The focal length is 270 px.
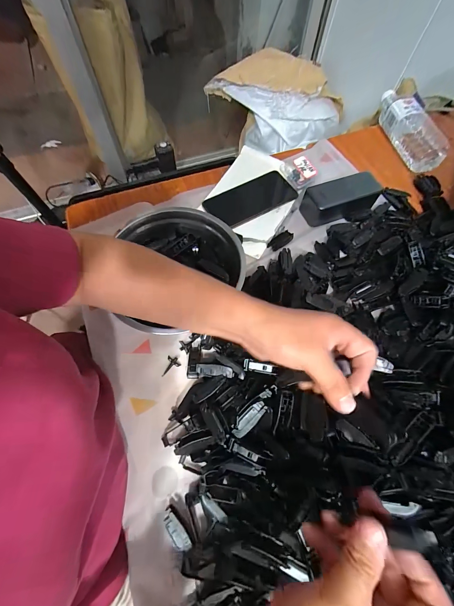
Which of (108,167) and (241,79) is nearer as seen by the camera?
(241,79)

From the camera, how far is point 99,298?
11.76 inches

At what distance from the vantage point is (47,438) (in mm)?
192

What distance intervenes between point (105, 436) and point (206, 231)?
315 mm

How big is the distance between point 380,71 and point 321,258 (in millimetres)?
1211

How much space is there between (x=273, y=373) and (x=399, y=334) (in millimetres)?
199

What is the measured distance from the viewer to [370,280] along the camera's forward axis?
421mm

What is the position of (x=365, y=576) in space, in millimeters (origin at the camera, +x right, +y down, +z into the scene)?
(81, 160, 159)

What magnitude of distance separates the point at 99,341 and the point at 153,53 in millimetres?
2168

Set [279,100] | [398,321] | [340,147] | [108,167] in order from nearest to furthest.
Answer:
[398,321] → [340,147] → [279,100] → [108,167]

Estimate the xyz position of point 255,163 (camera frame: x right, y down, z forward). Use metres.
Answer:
(0.053, -0.263, 0.513)

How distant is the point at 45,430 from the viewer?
192mm

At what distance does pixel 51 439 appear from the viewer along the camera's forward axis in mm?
194

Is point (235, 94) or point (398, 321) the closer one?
point (398, 321)

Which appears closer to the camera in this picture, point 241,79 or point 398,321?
point 398,321

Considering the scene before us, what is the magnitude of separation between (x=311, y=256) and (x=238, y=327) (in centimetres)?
26.1

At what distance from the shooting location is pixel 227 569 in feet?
0.917

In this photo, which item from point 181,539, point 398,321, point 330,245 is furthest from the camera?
point 330,245

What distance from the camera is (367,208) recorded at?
490 mm

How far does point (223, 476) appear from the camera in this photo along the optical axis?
310mm

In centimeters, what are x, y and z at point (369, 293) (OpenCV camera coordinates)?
(22.0, -1.4, 42.0)

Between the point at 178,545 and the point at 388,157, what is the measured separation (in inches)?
28.02

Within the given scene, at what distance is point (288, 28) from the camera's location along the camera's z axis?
1.062 meters
